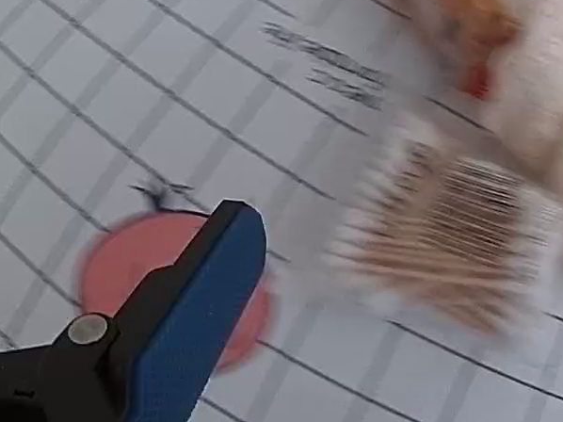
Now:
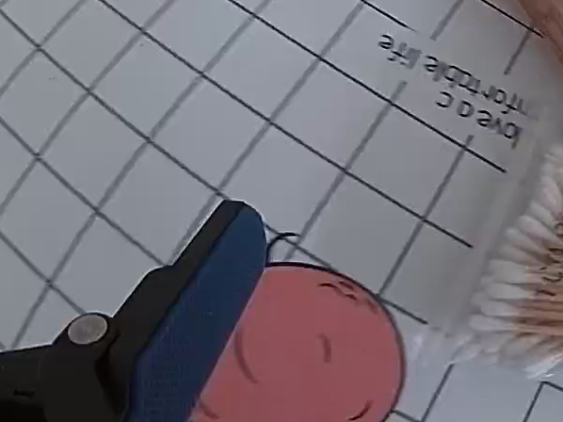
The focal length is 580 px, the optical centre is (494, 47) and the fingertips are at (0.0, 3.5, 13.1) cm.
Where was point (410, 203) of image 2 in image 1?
[282, 162]
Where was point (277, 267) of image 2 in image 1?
[169, 213]
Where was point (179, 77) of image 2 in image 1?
[103, 61]
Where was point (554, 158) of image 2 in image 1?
[403, 122]
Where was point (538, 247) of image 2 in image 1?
[382, 197]
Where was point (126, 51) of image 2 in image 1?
[62, 41]
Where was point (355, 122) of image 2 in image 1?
[242, 96]
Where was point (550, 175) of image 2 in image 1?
[397, 136]
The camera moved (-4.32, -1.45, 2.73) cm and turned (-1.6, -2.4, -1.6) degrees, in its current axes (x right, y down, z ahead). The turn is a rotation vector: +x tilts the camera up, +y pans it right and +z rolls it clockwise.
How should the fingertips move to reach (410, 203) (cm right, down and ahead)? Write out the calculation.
Match in image 1: (282, 162)
Lens distortion: too large to triangulate
Depth by eye ~ 17.8 cm
Right of the camera ~ -2.6 cm
Down from the camera ~ 5.0 cm
From the fingertips = (right, down, depth) - fingertips = (-2.6, 5.0, 17.8) - (0.0, 3.5, 13.1) = (-2.6, 1.5, 4.7) cm
Between the fingers? no
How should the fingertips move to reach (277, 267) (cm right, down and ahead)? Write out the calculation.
Match in image 1: (169, 213)
Lens distortion: large, but it has little effect on this depth
With the camera's turn undone = (169, 213) rotated by (1.6, 2.4, 1.6) degrees = (198, 184)
Shift in y = 184 - 267 = -83 px
Pixels from centre = 184 - 47 = 137 px
Depth = (focal length * move down - pixels from centre * move ahead) / shift = (580 * (-1.45) - 137 * 2.73) / (-83) = (-841 - 374.01) / (-83) = -1215.01 / (-83) = 14.6 cm
Right of the camera ~ -6.1 cm
Down from the camera ~ 6.2 cm
From the fingertips = (right, down, depth) - fingertips = (-6.1, 6.2, 14.6) - (0.0, 3.5, 13.1) = (-6.1, 2.7, 1.5) cm
Between the fingers? no
